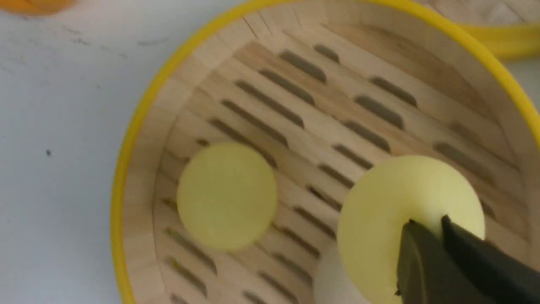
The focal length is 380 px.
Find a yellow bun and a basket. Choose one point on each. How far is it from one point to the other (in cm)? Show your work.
Yellow bun: at (413, 188), depth: about 11.3 cm
Basket: at (346, 83), depth: about 23.7 cm
Gap across the image: about 5.5 cm
Depth gap = 23.7 - 11.3 = 12.4 cm
Distance = sqrt(gap across the image^2 + depth gap^2) = sqrt(5.5^2 + 12.4^2) = 13.6 cm
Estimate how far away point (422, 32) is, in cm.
20.6
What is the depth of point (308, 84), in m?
0.24
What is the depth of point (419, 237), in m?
0.10
